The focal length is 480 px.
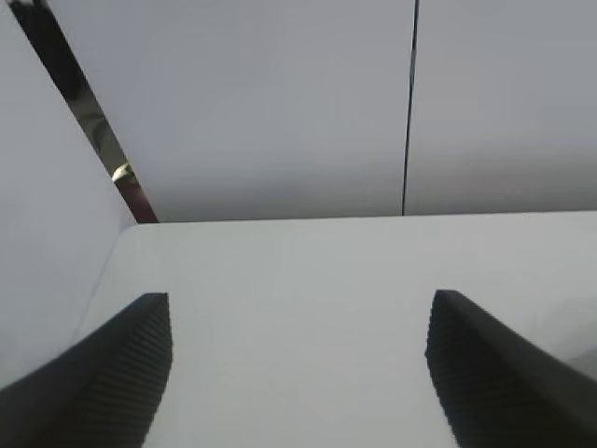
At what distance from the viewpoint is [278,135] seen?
645 millimetres

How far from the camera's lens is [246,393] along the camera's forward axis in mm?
500

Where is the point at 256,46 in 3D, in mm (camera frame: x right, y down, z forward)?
(-54, -188, 550)

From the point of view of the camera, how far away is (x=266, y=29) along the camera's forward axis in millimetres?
535

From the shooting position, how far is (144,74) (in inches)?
22.92

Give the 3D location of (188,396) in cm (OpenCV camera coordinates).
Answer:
(-12.0, 19.2, 50.5)

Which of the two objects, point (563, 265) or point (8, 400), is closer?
point (8, 400)

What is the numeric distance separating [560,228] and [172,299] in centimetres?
48.2

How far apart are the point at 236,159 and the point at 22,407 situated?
2.027 feet

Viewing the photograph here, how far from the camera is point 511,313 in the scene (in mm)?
527

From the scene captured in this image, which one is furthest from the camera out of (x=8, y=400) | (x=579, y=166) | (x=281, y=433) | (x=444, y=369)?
(x=579, y=166)

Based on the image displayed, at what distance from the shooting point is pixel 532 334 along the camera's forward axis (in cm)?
50.9

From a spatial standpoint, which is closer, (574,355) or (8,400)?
(8,400)

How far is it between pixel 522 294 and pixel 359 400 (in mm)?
219

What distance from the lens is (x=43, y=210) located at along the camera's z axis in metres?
0.541

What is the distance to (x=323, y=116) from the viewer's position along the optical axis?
24.40 inches

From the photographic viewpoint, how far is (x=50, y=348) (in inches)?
21.03

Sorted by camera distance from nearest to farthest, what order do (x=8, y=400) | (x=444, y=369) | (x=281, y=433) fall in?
(x=8, y=400), (x=444, y=369), (x=281, y=433)

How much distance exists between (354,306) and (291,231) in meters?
0.138

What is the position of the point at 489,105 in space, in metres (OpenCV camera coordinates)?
(0.231, -0.132, 0.605)

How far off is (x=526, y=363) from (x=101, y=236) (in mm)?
653

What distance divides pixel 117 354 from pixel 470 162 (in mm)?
647
